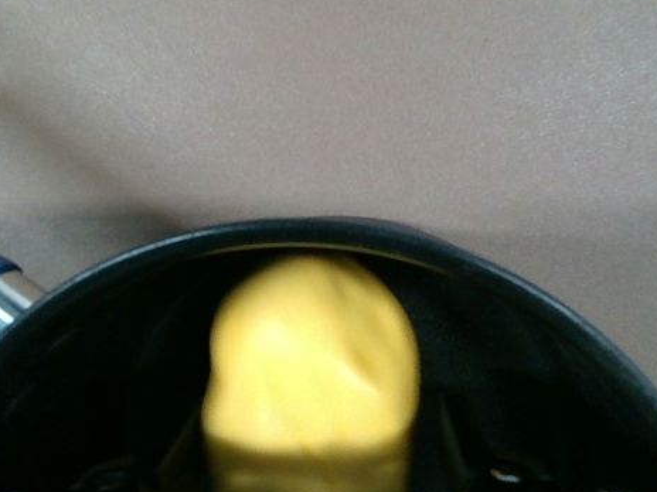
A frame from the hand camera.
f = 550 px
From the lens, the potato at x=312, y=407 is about 13.0 cm away.
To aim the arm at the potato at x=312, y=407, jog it 0.1 cm to the left and 1.9 cm up.
